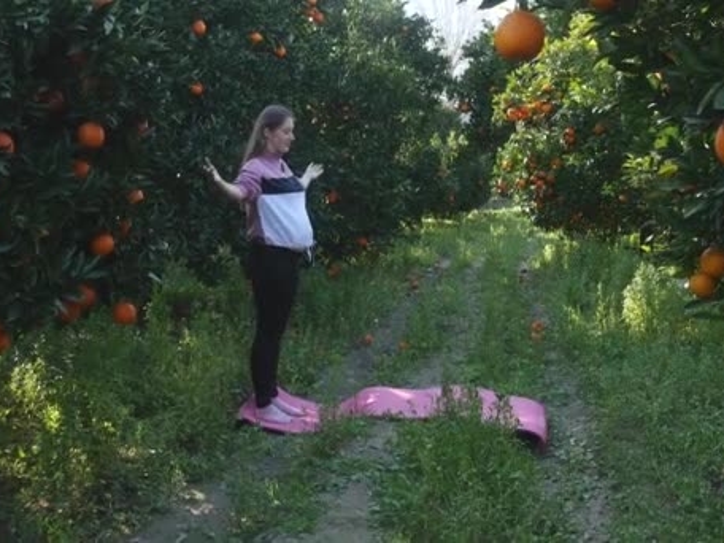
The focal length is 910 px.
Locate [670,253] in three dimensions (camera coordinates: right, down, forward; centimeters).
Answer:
(93, -5, 280)

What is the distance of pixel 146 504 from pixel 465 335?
3.97 m

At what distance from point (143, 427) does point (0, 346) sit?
1.40m

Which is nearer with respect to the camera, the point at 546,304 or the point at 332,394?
the point at 332,394

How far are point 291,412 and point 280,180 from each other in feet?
4.11

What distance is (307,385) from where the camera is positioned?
5693mm

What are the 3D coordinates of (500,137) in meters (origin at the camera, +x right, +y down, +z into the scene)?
(3.27, -3.16, 21.71)

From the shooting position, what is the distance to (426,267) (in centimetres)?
1126

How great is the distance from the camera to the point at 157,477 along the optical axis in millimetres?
3929

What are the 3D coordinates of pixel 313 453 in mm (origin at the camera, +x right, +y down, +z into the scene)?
(-230, 863, 4326)

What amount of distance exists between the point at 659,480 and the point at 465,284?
6.16m

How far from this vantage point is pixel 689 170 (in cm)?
243

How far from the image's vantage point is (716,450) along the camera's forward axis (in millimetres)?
4092

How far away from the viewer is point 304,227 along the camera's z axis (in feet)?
15.2

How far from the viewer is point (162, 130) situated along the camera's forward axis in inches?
177

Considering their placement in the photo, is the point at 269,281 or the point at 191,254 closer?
the point at 269,281

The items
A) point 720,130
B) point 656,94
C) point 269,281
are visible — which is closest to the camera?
point 720,130

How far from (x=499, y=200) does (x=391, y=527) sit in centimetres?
2427

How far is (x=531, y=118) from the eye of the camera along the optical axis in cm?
1071

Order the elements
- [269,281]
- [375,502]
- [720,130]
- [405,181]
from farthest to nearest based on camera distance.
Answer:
[405,181], [269,281], [375,502], [720,130]

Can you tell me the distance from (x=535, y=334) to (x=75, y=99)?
14.8 ft

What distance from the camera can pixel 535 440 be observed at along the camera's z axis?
4.62 metres

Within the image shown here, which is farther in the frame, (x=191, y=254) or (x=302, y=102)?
(x=302, y=102)
